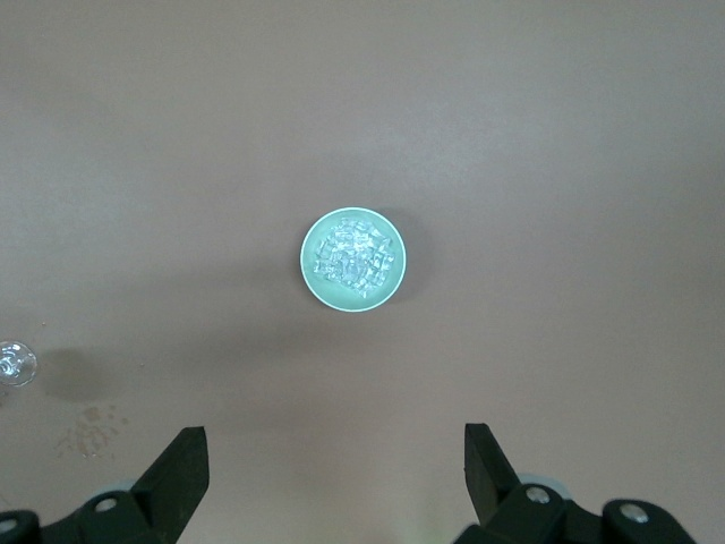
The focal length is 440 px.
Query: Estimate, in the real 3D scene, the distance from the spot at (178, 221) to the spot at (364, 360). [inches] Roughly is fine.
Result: Straight-line distance, the spot at (178, 221) to the spot at (364, 360): 13 inches.
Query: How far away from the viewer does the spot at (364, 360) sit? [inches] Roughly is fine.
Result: The spot at (364, 360) sits 25 inches from the camera.
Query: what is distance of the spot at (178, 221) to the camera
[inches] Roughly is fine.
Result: The range from the camera to the spot at (178, 221) is 24 inches.
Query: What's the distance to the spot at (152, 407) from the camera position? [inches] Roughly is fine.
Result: In this image, the depth of the spot at (152, 407) is roughly 26 inches.
